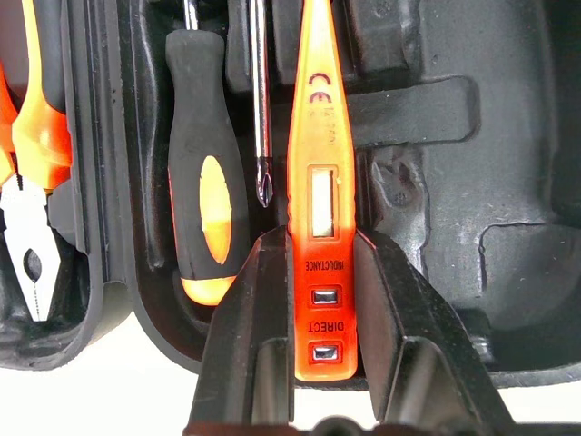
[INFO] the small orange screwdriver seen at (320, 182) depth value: 90 mm
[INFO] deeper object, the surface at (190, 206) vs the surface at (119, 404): the surface at (119, 404)
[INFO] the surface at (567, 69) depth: 98 mm
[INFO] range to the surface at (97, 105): 106 mm
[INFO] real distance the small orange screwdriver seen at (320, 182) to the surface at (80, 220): 75 mm
